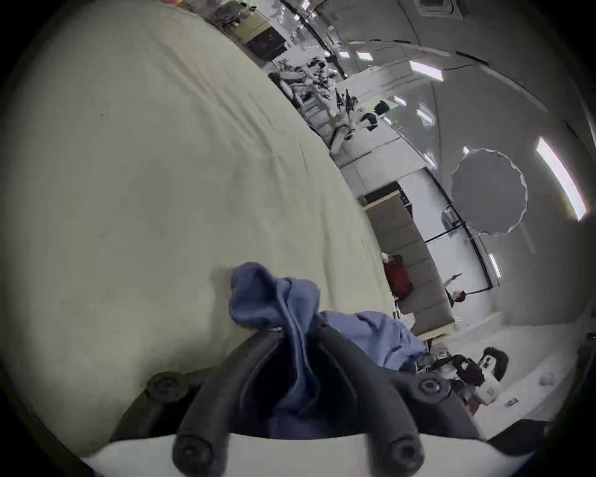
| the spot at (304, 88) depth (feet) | 11.4 |
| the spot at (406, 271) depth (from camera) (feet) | 3.5 |
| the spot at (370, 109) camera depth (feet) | 6.6 |
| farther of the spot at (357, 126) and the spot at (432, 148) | spot at (432, 148) |
